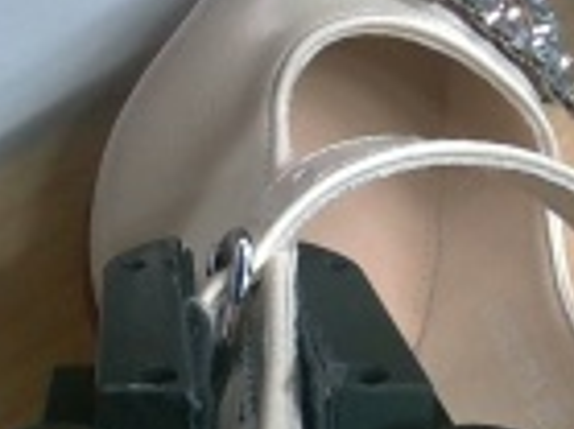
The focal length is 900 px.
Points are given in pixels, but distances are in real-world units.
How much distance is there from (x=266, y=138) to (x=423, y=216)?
0.224ft

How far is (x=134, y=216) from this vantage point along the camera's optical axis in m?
0.150

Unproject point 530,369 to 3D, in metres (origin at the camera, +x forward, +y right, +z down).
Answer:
(0.172, 0.044, 0.029)

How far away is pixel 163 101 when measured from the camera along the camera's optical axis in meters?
0.158

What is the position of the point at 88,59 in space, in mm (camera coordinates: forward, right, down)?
(199, -45, -34)

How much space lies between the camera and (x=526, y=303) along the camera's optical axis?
0.174 meters

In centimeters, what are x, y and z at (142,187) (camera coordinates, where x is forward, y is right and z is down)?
(15.1, -2.5, -0.4)

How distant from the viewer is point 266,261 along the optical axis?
0.322 ft

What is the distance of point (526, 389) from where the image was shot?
6.74 inches

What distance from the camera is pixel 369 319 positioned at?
9.2cm

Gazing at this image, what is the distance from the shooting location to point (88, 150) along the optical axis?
0.641 ft

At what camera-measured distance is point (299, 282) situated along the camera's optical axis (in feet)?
0.325

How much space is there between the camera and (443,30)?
166 mm
